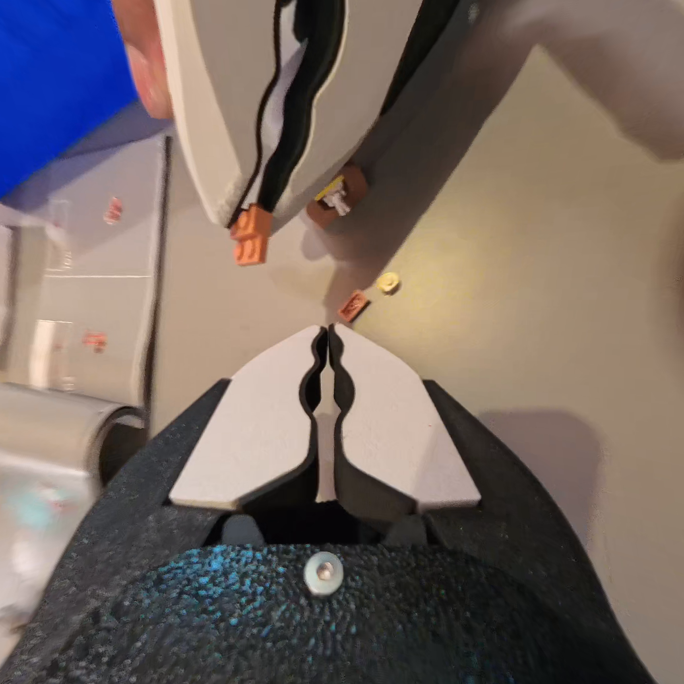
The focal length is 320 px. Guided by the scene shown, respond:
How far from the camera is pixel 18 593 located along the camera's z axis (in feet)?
0.81

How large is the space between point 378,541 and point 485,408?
84 mm

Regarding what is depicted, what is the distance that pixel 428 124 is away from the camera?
0.527 feet

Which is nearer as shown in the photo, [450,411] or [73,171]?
[450,411]

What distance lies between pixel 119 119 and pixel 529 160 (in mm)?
271

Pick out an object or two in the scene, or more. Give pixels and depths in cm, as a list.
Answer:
- pale grey table [484,345]: 14.7 cm
- small reddish-brown brick [353,304]: 16.5 cm
- blue sleeve [30,76]: 19.2 cm

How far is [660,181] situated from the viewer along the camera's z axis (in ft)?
0.43

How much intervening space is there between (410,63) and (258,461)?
0.411ft

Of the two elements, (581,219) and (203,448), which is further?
(581,219)

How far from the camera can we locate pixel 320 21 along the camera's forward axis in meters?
0.09

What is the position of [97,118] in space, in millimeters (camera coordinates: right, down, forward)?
(-179, -162, 233)

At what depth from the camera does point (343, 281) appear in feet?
0.56

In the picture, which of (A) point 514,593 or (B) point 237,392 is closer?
(A) point 514,593

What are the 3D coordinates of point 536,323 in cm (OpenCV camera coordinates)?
(8.3, -0.7, 14.1)

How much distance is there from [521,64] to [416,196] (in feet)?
0.22

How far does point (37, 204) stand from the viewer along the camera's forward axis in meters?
0.26

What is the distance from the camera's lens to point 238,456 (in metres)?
0.07

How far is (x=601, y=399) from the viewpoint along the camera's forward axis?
0.13 metres
